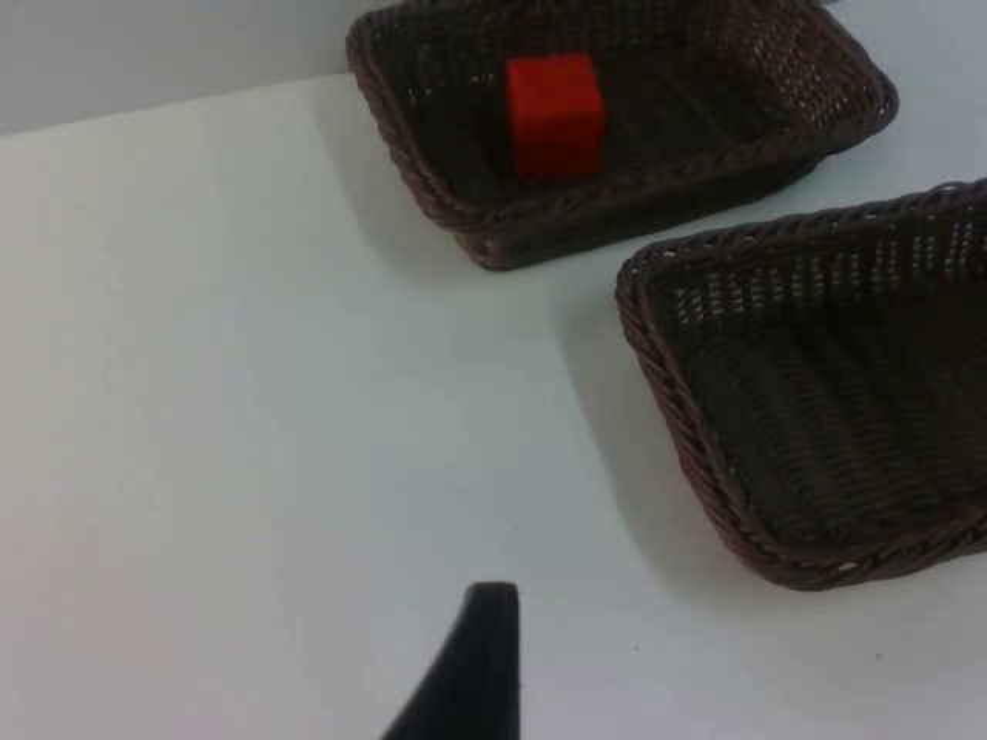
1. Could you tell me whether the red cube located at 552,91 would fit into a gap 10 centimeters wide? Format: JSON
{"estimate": true}
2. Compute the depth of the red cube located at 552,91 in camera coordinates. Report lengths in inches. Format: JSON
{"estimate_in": 21.2}
